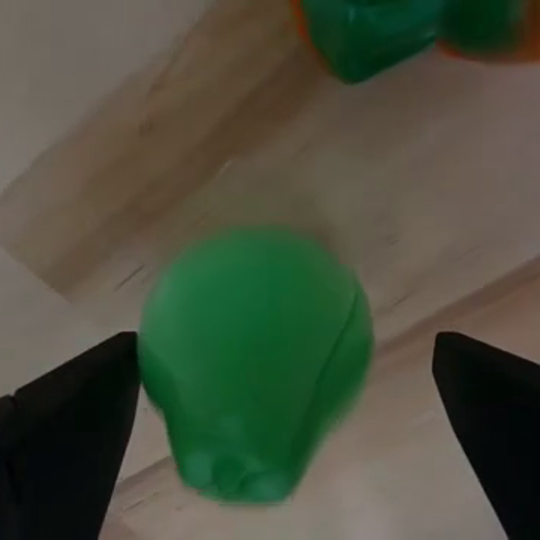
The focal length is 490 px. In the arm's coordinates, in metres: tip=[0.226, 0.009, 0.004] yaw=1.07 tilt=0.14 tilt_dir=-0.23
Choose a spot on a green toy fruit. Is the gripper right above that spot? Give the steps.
Green toy fruit: at (255, 365)
Where the gripper would land: (291, 358)
Error right in the image ≈ -0.009 m
Error up in the image ≈ 0.016 m
Image right, in the arm's axes = (cos(yaw), sin(yaw)) = (cos(1.07), sin(1.07)) = (0.480, 0.877)
Image up, in the arm's axes = (-sin(yaw), cos(yaw)) = (-0.877, 0.480)
Move = error right × image right + error up × image up = -0.009 × (0.480, 0.877) + 0.016 × (-0.877, 0.480) = (-0.018, 0.000) m
Goal = tip + move = (0.226, 0.009) + (-0.018, 0.000) = (0.208, 0.009) m
Length of the move = √((-0.018)² + 0.000²) = 0.018 m
Lined up (within 0.02 m)? 0.018 < 0.02, so yes
